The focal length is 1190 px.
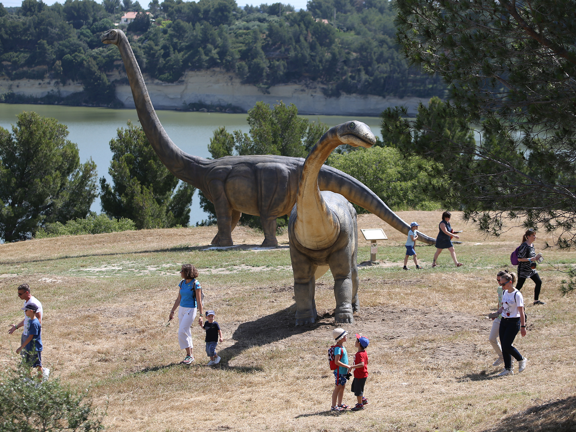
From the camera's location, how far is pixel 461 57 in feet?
40.3

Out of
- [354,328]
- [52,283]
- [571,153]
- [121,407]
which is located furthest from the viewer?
[52,283]

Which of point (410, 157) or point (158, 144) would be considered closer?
point (410, 157)

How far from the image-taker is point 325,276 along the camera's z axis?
1084 inches

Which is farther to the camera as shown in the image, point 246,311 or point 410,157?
point 246,311

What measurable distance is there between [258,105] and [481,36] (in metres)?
57.9

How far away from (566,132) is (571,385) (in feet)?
10.9

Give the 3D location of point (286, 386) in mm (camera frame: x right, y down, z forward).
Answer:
(-13, 2168, 15150)

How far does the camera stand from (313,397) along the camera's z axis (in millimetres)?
14201

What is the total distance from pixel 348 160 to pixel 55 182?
1779 cm

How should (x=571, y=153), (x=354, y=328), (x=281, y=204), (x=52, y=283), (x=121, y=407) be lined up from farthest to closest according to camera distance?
(x=281, y=204) > (x=52, y=283) > (x=354, y=328) > (x=121, y=407) > (x=571, y=153)

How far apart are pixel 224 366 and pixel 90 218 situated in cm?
4533

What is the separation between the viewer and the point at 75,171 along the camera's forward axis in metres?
66.5

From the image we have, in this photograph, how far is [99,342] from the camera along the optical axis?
19.4 m

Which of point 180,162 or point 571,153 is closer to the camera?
point 571,153

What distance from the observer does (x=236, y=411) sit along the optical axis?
45.0 feet

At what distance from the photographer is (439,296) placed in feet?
75.0

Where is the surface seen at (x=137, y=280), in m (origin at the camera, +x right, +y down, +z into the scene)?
(-3.47, 1.49, 27.54)

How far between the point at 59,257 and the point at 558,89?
26.6 meters

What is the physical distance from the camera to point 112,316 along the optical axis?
22.1 metres

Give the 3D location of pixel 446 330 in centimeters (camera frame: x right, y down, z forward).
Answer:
(251, 181, 1882)

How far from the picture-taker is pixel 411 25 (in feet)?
43.2

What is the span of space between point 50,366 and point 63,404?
5.14 metres
